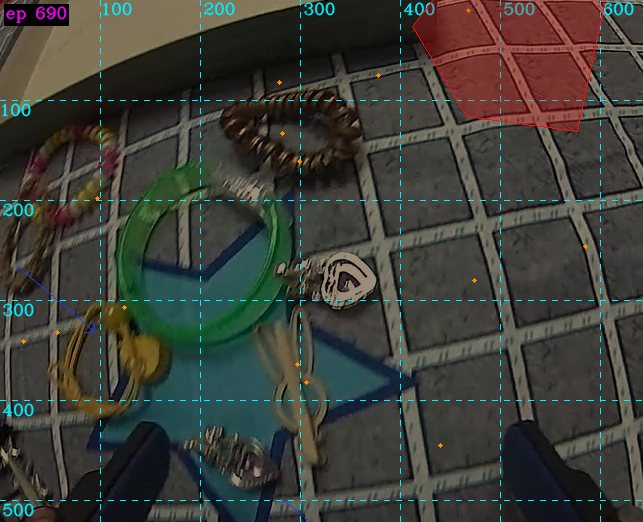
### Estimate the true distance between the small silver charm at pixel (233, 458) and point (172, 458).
I get 28 mm.

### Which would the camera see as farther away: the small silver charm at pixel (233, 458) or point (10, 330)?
Point (10, 330) is more distant.

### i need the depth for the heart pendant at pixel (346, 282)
Its depth is about 152 mm.

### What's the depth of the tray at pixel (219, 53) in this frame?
About 186 mm from the camera.

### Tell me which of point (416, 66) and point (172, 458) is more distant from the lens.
Point (416, 66) is further away.

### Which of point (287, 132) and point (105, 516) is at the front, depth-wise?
Going with point (105, 516).

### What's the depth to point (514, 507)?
117 mm or so.

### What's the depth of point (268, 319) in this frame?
The depth is 157 mm.

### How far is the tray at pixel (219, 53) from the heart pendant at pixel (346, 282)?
126 mm or so.

